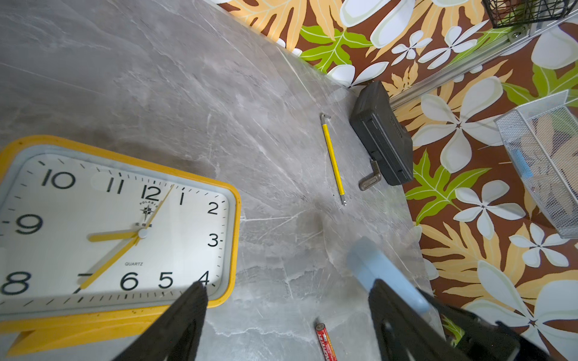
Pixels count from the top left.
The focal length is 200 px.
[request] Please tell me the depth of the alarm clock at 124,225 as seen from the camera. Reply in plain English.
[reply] In camera coordinates, the alarm clock at 124,225 has a depth of 5.7 inches.
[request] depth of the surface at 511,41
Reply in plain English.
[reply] The distance from the camera to the surface at 511,41 is 20.9 inches.
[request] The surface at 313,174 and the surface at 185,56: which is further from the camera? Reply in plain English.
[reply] Of the surface at 313,174 and the surface at 185,56, the more remote from the camera is the surface at 313,174.
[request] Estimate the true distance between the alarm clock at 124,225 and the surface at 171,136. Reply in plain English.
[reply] The distance of the alarm clock at 124,225 from the surface at 171,136 is about 3.9 inches.
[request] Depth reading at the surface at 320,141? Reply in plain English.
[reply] The distance between the lens and the surface at 320,141 is 16.0 inches.
